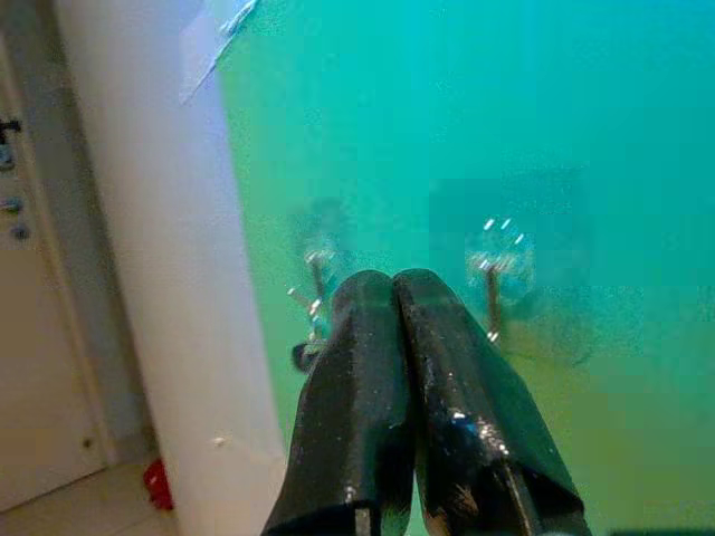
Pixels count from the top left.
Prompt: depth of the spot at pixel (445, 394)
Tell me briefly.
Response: The spot at pixel (445, 394) has a depth from the camera of 61 millimetres.

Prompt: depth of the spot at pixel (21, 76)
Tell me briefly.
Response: The spot at pixel (21, 76) has a depth from the camera of 888 millimetres.

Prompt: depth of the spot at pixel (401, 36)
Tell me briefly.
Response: The spot at pixel (401, 36) has a depth from the camera of 144 millimetres.

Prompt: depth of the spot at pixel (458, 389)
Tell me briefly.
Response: The spot at pixel (458, 389) has a depth from the camera of 61 millimetres.

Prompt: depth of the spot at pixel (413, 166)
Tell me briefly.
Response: The spot at pixel (413, 166) has a depth from the camera of 152 millimetres.

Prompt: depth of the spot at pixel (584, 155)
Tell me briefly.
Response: The spot at pixel (584, 155) has a depth from the camera of 108 millimetres.

